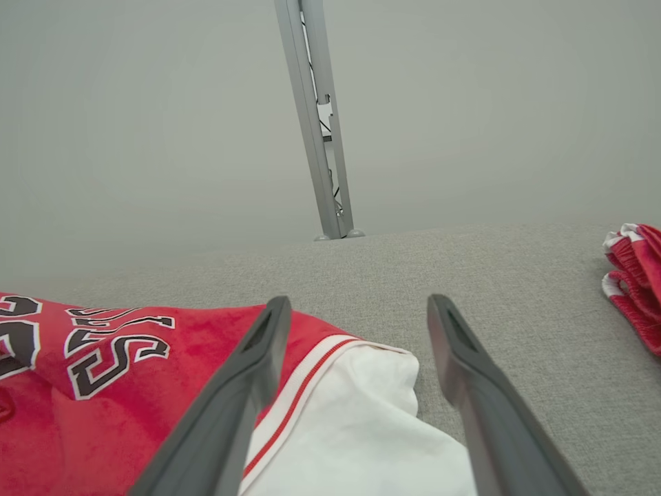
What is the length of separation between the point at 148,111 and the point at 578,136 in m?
0.78

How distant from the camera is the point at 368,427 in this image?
164 millimetres

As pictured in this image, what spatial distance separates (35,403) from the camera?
0.690 feet

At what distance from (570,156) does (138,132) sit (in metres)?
0.80

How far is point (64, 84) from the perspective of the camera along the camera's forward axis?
643mm

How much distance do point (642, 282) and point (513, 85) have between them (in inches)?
18.75

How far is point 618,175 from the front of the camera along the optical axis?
0.61m

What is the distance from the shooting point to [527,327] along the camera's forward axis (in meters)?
0.23

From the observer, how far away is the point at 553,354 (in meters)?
0.21

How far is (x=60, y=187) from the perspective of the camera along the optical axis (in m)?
0.73

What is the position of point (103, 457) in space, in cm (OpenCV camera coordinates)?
(-11.6, 10.6, 16.9)

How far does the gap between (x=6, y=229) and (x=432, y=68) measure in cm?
94.8

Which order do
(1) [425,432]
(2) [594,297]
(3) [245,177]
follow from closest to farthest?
(1) [425,432] → (2) [594,297] → (3) [245,177]

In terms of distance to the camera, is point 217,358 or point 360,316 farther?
point 360,316

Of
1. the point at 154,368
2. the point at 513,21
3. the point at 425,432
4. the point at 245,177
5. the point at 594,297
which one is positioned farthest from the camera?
the point at 245,177

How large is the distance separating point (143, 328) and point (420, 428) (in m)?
0.18

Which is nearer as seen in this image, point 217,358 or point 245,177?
point 217,358

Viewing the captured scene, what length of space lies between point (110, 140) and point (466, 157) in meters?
0.67

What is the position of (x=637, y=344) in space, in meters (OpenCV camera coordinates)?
(0.201, 0.062, 0.201)

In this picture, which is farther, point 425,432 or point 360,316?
point 360,316

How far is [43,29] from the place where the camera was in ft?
1.98

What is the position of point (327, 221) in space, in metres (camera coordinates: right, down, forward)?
(-0.007, -0.055, 0.724)

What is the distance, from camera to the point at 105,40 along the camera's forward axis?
60.7 centimetres
